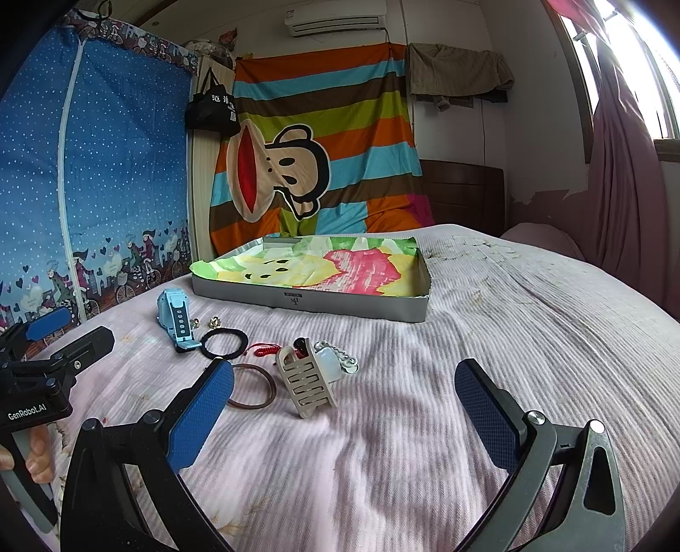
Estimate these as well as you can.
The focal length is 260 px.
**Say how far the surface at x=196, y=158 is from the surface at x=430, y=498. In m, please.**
about 1.632 m

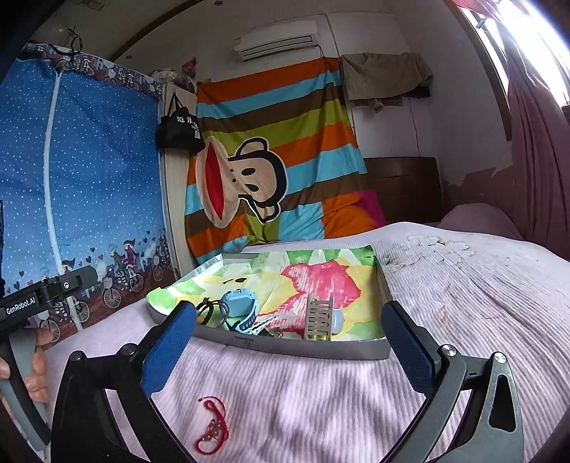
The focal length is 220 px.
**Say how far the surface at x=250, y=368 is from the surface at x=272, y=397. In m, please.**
about 0.047 m

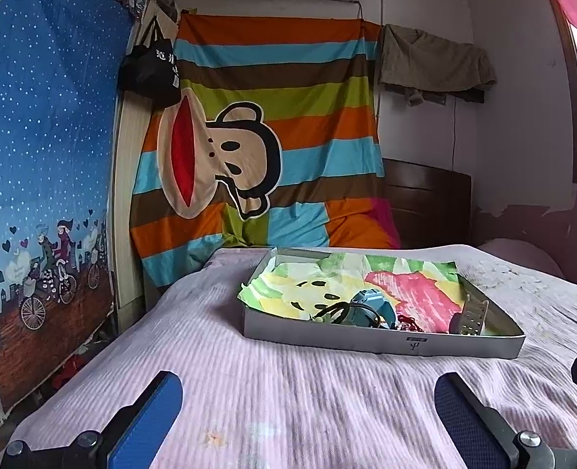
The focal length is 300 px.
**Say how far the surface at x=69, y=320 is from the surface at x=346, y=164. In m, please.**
about 1.435 m

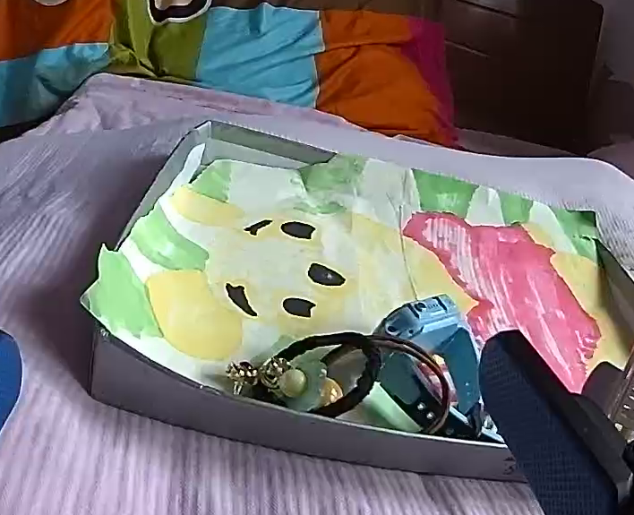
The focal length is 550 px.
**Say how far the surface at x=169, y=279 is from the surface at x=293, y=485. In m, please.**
about 0.120 m

